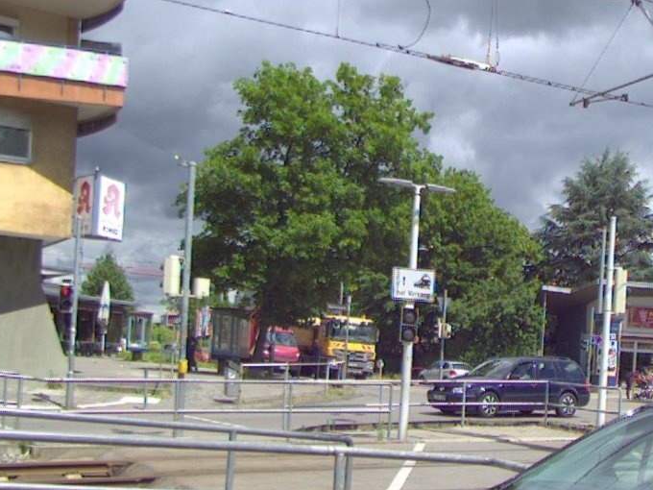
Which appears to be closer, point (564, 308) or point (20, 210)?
point (20, 210)

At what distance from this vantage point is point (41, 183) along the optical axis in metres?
25.4

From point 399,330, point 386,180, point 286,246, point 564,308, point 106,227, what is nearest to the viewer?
point 106,227

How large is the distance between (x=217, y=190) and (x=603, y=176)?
5457cm

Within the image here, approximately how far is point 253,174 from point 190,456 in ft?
64.3

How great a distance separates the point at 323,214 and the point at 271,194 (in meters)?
2.34

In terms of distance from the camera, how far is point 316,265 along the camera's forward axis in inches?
1211

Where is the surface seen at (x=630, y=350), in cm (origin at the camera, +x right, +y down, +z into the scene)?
(1940, 639, 5861)

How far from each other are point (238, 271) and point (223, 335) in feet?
12.5

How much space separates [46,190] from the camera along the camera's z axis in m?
25.5

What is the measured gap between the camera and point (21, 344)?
1000 inches

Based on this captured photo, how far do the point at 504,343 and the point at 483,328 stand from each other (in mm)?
1732

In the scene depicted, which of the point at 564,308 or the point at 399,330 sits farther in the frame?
the point at 399,330

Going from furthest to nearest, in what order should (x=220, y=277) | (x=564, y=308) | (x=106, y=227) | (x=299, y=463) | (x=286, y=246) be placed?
(x=564, y=308), (x=220, y=277), (x=286, y=246), (x=106, y=227), (x=299, y=463)

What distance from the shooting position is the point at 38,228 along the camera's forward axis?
25.5 m

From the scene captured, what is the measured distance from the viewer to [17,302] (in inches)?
1023

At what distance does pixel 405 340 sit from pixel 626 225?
23423 mm

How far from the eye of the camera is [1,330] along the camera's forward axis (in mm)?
25506

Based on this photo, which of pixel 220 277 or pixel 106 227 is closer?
pixel 106 227

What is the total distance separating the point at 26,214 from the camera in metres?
25.2

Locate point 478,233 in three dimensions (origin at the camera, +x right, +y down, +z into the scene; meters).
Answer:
(10.34, -0.65, 63.81)

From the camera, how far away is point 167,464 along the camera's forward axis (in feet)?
36.4

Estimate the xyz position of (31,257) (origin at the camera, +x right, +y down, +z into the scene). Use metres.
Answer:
(-7.90, 0.40, 26.43)
